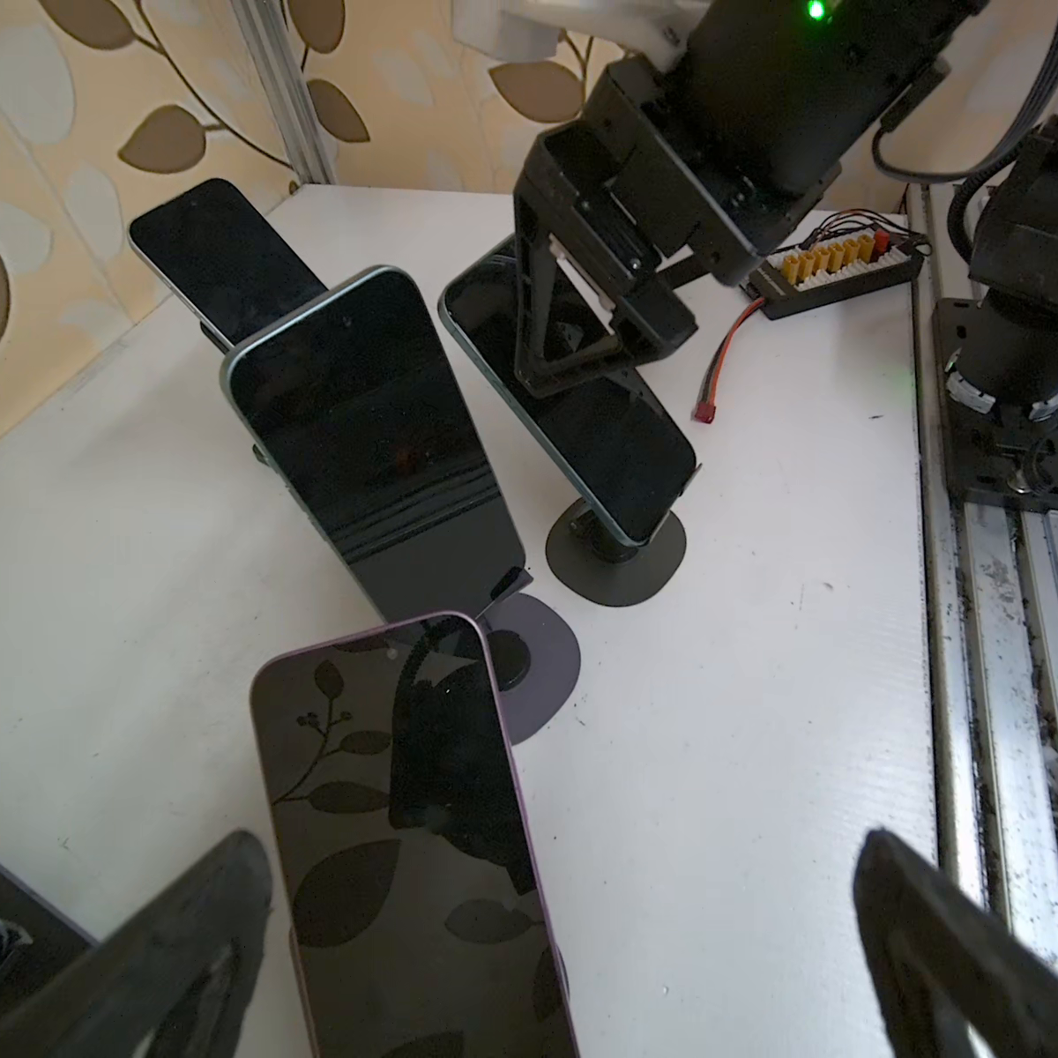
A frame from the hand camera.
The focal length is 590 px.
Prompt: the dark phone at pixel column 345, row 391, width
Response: 69mm

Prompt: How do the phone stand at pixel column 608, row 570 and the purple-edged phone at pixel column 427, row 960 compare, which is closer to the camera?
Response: The purple-edged phone

